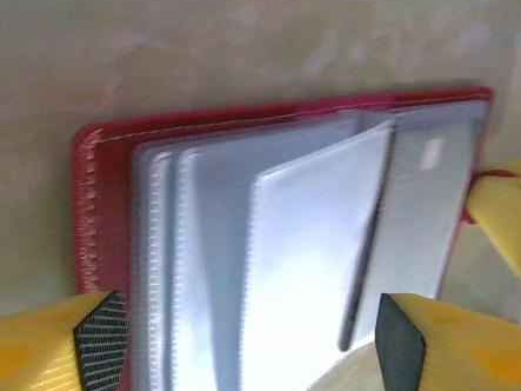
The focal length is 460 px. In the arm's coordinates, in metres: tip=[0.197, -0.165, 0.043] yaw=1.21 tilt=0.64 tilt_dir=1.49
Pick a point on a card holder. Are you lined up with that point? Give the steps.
Card holder: at (313, 201)
Spot straight below the gripper: (214, 254)
Gap right in the picture ≈ 0.030 m
Gap up in the picture ≈ 0.006 m
Picture right, in the arm's axes = (cos(yaw), sin(yaw)) = (cos(1.21), sin(1.21)) = (0.353, 0.936)
Picture up, in the arm's axes = (-sin(yaw), cos(yaw)) = (-0.936, 0.353)
Move = gap right · picture right + gap up · picture up = 0.030 · (0.353, 0.936) + 0.006 · (-0.936, 0.353) = (0.005, 0.030) m
New position = tip + move = (0.197, -0.165) + (0.005, 0.030) = (0.202, -0.135) m
Distance to move = √(0.005² + 0.030²) = 0.030 m
Lined up (within 0.02 m)? 0.030 ≥ 0.02, so no
